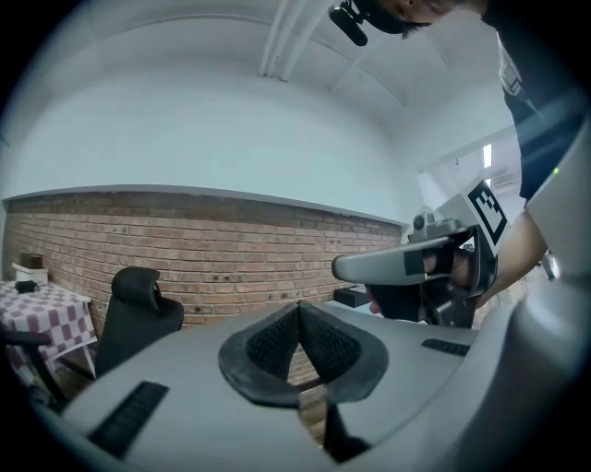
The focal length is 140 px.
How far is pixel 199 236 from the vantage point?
0.694 metres

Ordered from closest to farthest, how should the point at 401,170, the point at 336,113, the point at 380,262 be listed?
the point at 380,262, the point at 336,113, the point at 401,170

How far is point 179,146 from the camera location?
570 mm

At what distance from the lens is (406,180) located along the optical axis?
1.417 metres

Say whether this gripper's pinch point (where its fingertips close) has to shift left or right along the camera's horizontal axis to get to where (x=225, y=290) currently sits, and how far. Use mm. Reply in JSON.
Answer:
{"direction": "left", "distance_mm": 405}

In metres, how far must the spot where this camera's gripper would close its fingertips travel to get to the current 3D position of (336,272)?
0.037

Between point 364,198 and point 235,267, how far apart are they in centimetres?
108.7

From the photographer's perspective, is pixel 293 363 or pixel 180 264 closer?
pixel 180 264

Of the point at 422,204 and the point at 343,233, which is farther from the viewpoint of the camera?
the point at 422,204

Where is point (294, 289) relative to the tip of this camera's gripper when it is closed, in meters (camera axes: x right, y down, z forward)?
(-0.023, 0.303, 0.755)

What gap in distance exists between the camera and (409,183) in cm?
138.6

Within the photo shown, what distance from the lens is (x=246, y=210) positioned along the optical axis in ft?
2.696

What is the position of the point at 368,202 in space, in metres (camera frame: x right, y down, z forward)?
(0.619, -0.272, 1.100)

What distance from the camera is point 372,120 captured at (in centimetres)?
152.8

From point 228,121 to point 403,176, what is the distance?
1956 millimetres

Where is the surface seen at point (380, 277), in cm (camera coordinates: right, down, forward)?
(7.1, 3.6, 10.5)

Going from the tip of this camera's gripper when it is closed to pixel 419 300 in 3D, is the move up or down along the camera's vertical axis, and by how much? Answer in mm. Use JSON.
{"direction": "down", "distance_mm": 20}

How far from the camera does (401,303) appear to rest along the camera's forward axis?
0.400 ft

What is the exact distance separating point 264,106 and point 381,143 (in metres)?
1.502

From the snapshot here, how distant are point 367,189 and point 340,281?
2.704ft

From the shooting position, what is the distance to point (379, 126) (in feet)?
5.134

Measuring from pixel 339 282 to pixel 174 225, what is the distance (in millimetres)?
1166

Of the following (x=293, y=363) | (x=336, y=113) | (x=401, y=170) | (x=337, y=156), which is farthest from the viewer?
(x=401, y=170)

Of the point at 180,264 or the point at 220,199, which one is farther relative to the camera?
the point at 220,199

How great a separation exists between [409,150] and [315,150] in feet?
5.035

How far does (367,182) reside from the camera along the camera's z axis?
3.729ft

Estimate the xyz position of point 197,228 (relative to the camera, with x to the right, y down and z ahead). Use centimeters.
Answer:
(-56.2, -3.3, 69.3)
